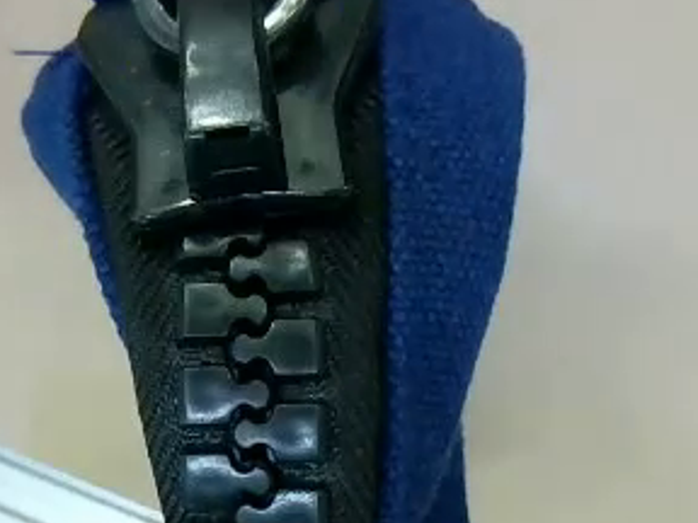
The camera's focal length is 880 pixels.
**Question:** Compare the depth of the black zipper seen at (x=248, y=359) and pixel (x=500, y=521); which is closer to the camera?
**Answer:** the black zipper seen at (x=248, y=359)

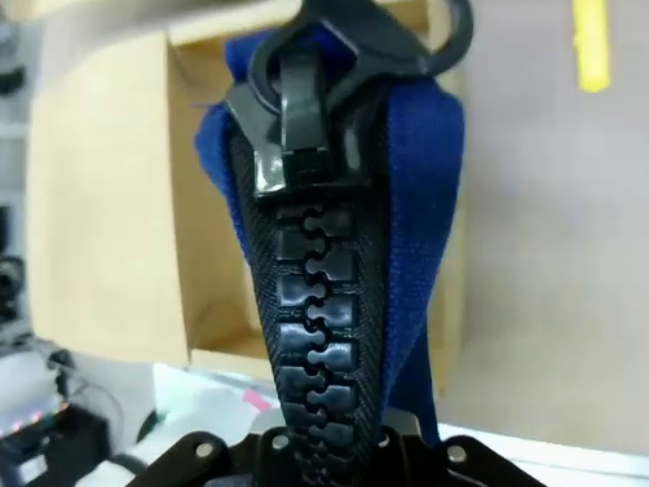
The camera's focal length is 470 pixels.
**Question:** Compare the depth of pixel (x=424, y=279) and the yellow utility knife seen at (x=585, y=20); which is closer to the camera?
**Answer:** pixel (x=424, y=279)

